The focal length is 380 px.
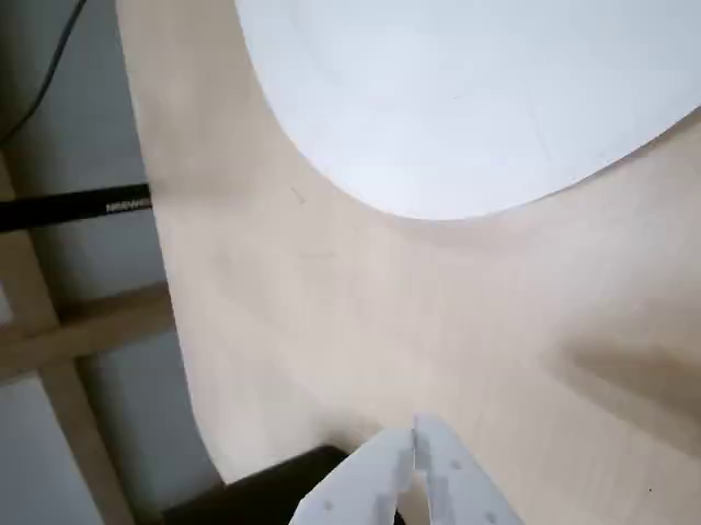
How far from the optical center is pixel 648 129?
72 mm

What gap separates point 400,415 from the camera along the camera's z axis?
0.158 meters

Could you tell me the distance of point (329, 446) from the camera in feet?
0.676

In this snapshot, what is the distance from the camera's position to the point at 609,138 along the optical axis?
0.253 feet
